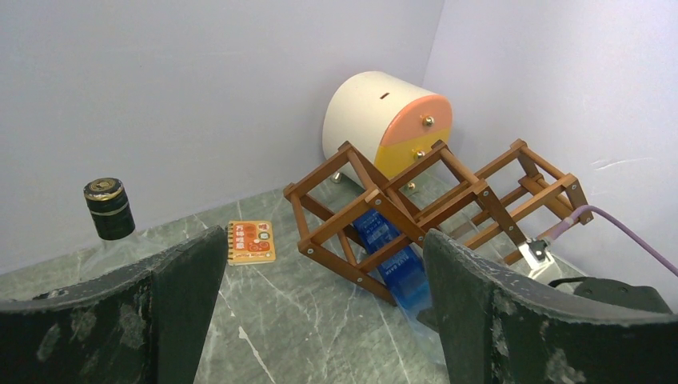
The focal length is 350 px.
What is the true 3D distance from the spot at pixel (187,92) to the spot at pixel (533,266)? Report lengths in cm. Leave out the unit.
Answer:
55.8
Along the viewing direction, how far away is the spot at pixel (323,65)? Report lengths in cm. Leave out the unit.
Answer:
69.0
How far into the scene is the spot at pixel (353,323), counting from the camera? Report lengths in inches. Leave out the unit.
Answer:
20.7
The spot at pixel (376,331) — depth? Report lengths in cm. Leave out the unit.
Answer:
51.8
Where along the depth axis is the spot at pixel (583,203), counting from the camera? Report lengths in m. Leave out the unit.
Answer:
0.523
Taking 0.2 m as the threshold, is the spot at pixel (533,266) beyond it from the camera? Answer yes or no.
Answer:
Yes.
